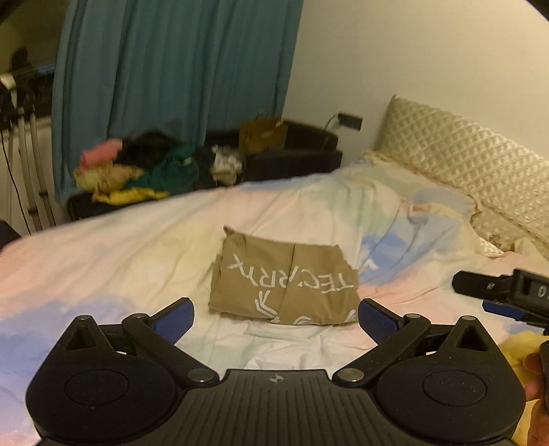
I want to know how far the folded tan garment located at [282, 283] is from the camera. Answer: It's about 472 mm away.
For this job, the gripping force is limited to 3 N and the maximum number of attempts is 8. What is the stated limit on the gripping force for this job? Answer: 3 N
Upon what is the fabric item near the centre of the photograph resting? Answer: On the bed
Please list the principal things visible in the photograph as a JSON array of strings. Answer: ["bed", "folded tan garment", "quilted headboard", "blue curtain", "pile of clothes", "black gripper fingers"]
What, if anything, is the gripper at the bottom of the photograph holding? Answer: Nothing
